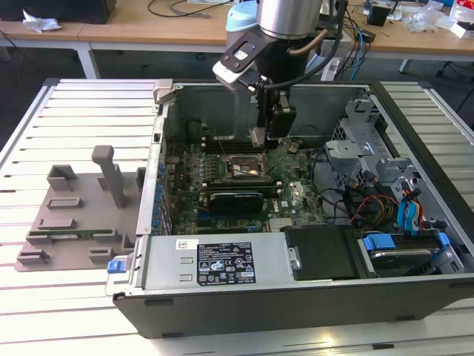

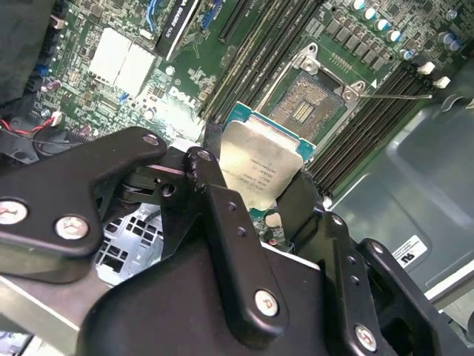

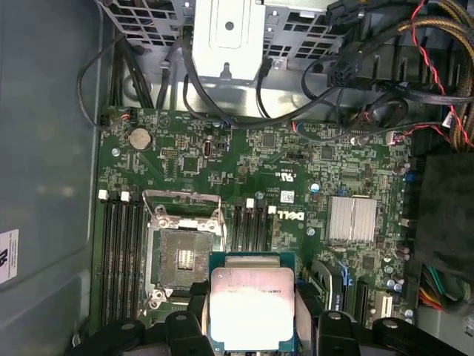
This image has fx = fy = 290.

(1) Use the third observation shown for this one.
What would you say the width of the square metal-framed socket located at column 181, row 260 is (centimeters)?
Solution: 7.7 centimeters
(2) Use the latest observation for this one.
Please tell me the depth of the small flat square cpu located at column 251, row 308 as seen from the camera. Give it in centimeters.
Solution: 14.7 centimeters
